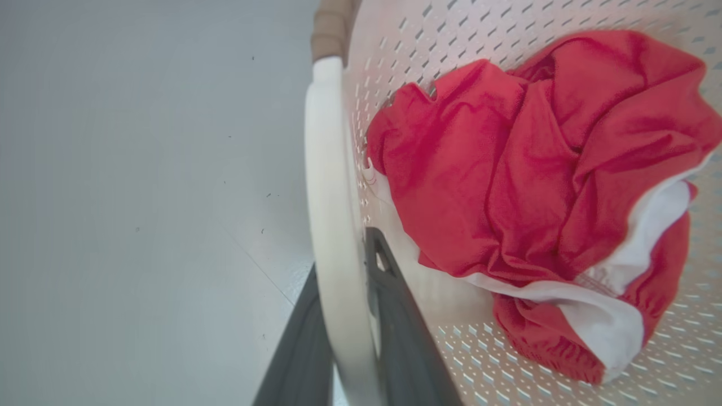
the spot at pixel (491, 126) range from camera = 186 mm
the spot at pixel (452, 297) distance from lens = 210 mm
the spot at pixel (510, 30) observed depth = 163 mm
